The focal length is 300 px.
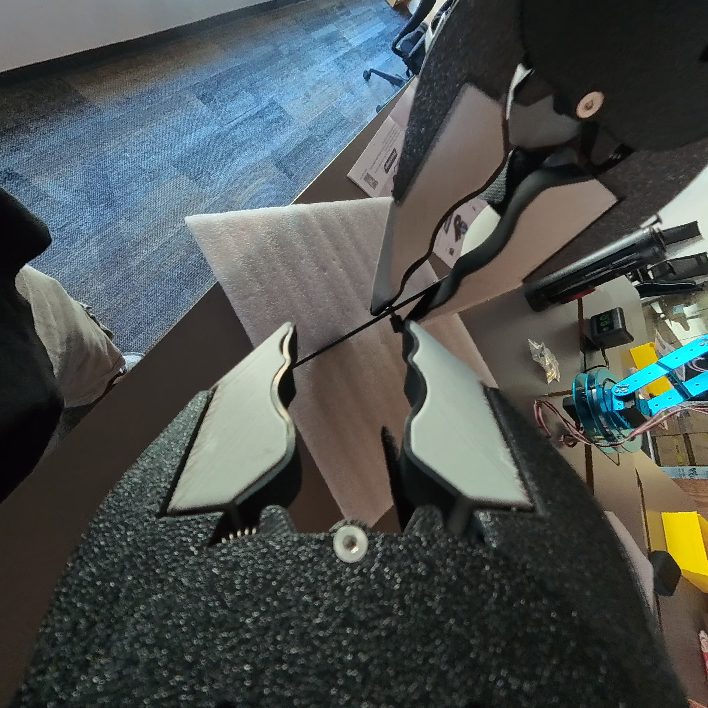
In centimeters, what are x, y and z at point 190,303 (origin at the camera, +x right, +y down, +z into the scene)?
(-70.8, -22.0, 128.7)

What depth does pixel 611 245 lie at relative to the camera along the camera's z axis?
1.482 feet

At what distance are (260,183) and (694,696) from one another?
267.1 centimetres

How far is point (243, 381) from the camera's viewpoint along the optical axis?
0.095 m

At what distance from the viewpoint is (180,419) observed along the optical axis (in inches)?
3.21

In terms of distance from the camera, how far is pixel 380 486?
10.67 inches

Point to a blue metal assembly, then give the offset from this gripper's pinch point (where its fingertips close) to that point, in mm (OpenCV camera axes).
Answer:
[613,394], offset (367, 72, 267)

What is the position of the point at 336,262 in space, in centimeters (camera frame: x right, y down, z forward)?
(-1.9, -10.1, 32.8)

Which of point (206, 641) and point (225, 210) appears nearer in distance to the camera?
point (206, 641)

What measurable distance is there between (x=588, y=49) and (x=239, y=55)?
2.738 meters

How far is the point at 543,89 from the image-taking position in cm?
8.8

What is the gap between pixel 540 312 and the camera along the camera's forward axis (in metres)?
0.564

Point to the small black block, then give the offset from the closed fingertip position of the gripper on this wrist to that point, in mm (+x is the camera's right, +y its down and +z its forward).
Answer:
(395, 323), offset (25, -3, 22)

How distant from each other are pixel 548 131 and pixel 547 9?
36 mm

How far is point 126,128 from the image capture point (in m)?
1.383

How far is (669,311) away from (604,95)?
6.330 m

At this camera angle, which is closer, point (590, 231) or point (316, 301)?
point (590, 231)

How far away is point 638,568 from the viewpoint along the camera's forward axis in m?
0.440

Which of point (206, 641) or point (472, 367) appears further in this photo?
point (472, 367)
